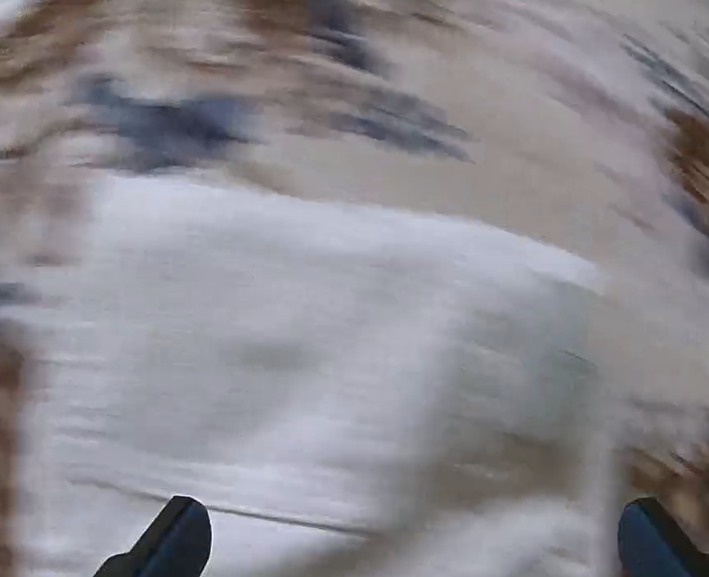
Which is the more faraway one, the spot at (278, 87) or the spot at (266, 356)?
=> the spot at (278, 87)
When you look at this picture and think about how far things are from the camera, which would you say is nearer, the spot at (420, 326) or the spot at (338, 566)?
=> the spot at (338, 566)
What's the camera depth reading for the spot at (561, 515) (cm)?
=> about 20.2cm
